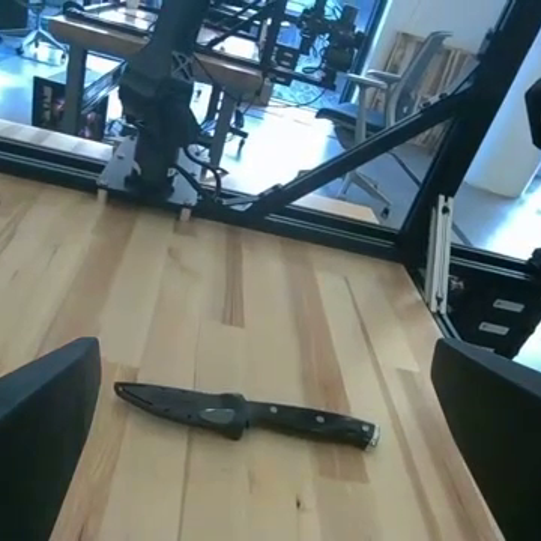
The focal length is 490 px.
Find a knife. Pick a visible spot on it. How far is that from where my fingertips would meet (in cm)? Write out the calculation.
Where the fingertips would meet: pixel (276, 361), depth ≈ 11.0 cm
Knife: pixel (223, 414), depth ≈ 34.8 cm
Forward = object depth − fingertip depth = 34.8 − 11.0 = 23.8 cm
Right of the fingertips ≈ -1.6 cm
Down from the fingertips ≈ 7.9 cm
Total distance = √(forward² + right² + down²) = √(23.8² + (-1.6)² + 7.9²) = 25.1 cm
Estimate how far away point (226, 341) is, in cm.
43.8
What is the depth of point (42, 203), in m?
0.568
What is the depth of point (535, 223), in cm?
347.1
